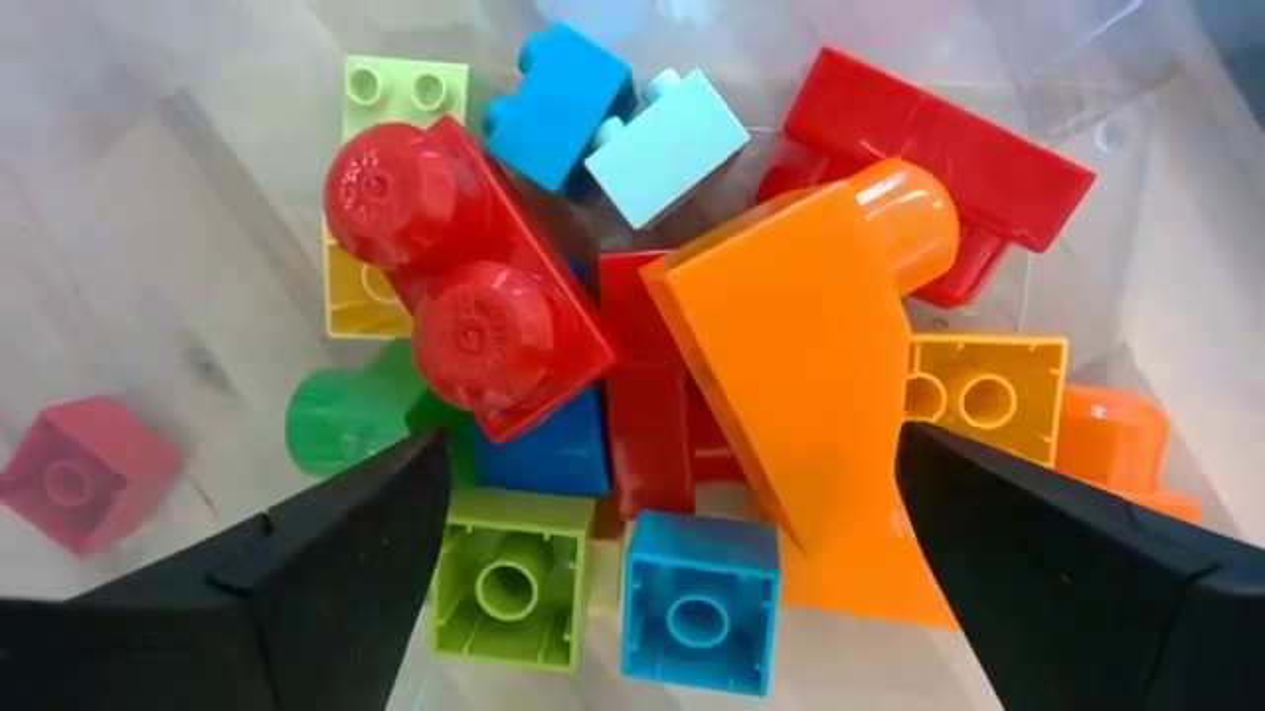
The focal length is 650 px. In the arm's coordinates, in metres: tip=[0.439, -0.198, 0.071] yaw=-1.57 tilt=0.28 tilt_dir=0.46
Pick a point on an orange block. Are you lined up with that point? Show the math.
Orange block: pixel (1113, 425)
Where the gripper would land: (696, 417)
Error right in the picture ≈ 0.097 m
Error up in the picture ≈ -0.001 m
Picture right, in the arm's axes = (cos(yaw), sin(yaw)) = (cos(-1.57), sin(-1.57)) = (0.001, -1.000)
Picture up, in the arm's axes = (-sin(yaw), cos(yaw)) = (1.000, 0.001)
Move = error right · picture right + error up · picture up = 0.097 · (0.001, -1.000) + (-0.001) · (1.000, 0.001) = (-0.001, -0.097) m
New position = tip + move = (0.439, -0.198) + (-0.001, -0.097) = (0.438, -0.295) m
Distance to move = √((-0.001)² + (-0.097)²) = 0.097 m
Lined up (within 0.02 m)? 0.097 ≥ 0.02, so no
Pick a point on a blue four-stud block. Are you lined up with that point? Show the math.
Blue four-stud block: pixel (704, 573)
Where the gripper would land: (696, 417)
Error right in the picture ≈ 0.003 m
Error up in the picture ≈ -0.031 m
Picture right, in the arm's axes = (cos(yaw), sin(yaw)) = (cos(-1.57), sin(-1.57)) = (0.001, -1.000)
Picture up, in the arm's axes = (-sin(yaw), cos(yaw)) = (1.000, 0.001)
Move = error right · picture right + error up · picture up = 0.003 · (0.001, -1.000) + (-0.031) · (1.000, 0.001) = (-0.031, -0.003) m
New position = tip + move = (0.439, -0.198) + (-0.031, -0.003) = (0.408, -0.201) m
Distance to move = √((-0.031)² + (-0.003)²) = 0.031 m
Lined up (within 0.02 m)? 0.031 ≥ 0.02, so no
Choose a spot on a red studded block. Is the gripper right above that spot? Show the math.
Red studded block: pixel (862, 119)
Where the gripper would land: (696, 417)
Error right in the picture ≈ 0.035 m
Error up in the picture ≈ 0.066 m
Picture right, in the arm's axes = (cos(yaw), sin(yaw)) = (cos(-1.57), sin(-1.57)) = (0.001, -1.000)
Picture up, in the arm's axes = (-sin(yaw), cos(yaw)) = (1.000, 0.001)
Move = error right · picture right + error up · picture up = 0.035 · (0.001, -1.000) + 0.066 · (1.000, 0.001) = (0.066, -0.035) m
New position = tip + move = (0.439, -0.198) + (0.066, -0.035) = (0.505, -0.233) m
Distance to move = √(0.066² + (-0.035)²) = 0.075 m
Lined up (within 0.02 m)? 0.075 ≥ 0.02, so no
